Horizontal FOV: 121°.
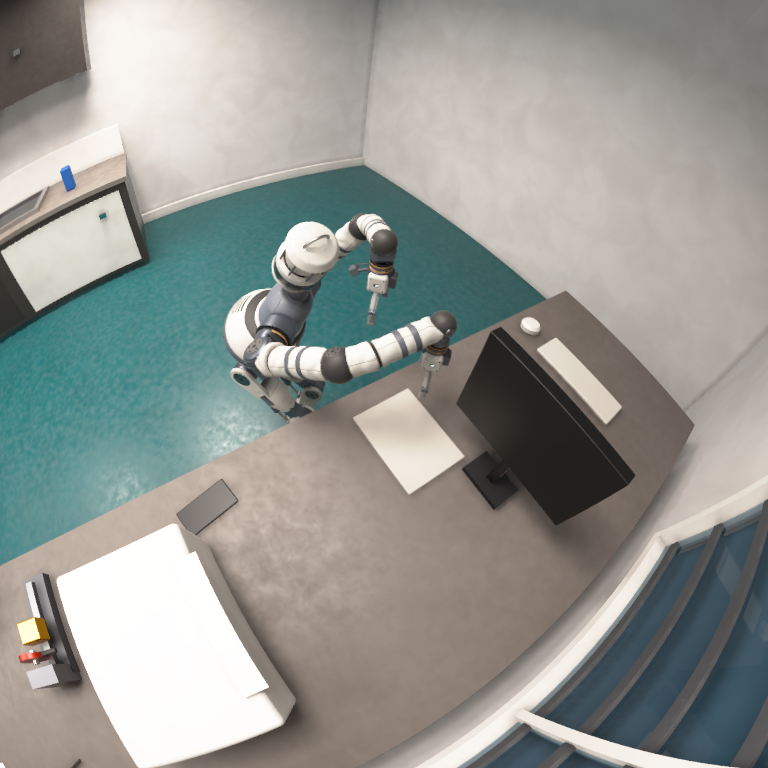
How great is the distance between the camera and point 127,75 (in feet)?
5.994

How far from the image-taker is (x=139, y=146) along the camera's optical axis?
2465mm

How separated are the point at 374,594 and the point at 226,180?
4.207 metres

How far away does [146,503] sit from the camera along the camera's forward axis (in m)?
0.878

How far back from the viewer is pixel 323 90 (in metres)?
3.115

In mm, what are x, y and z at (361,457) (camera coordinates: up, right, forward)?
(-218, -67, 1058)

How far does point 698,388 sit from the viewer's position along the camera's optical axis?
1.918m

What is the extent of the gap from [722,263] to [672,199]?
51.5 centimetres

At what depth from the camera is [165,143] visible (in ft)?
8.603

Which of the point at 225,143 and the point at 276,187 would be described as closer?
the point at 225,143

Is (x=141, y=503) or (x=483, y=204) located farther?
(x=483, y=204)

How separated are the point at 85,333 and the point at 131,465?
1.355 m

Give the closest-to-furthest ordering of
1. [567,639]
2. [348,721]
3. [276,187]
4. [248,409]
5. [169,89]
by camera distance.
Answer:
[348,721] < [567,639] < [248,409] < [169,89] < [276,187]

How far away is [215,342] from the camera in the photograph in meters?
2.236

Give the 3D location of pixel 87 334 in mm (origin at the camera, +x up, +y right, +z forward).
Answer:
(389, -2327, 2160)

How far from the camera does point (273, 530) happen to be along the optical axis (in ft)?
2.953

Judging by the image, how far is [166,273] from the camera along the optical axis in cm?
261.1

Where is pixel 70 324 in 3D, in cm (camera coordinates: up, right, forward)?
(49.7, -261.6, 219.9)

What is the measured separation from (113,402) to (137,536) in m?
1.510

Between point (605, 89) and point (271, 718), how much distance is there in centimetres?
328.3

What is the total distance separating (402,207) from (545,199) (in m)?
1.599

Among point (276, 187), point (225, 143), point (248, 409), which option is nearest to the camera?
point (248, 409)
